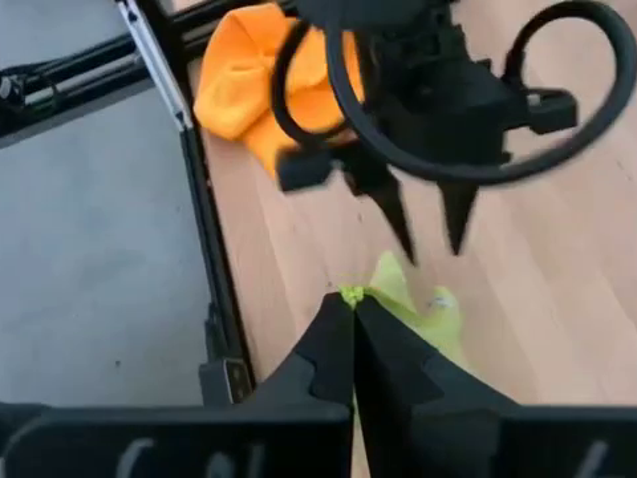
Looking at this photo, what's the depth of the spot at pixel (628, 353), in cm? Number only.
35.8
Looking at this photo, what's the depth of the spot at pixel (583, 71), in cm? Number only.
45.8
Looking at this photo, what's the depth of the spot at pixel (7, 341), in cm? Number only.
142.4
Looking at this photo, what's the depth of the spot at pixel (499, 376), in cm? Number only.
37.1
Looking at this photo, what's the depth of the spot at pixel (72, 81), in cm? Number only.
58.6
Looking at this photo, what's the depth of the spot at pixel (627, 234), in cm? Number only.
39.1
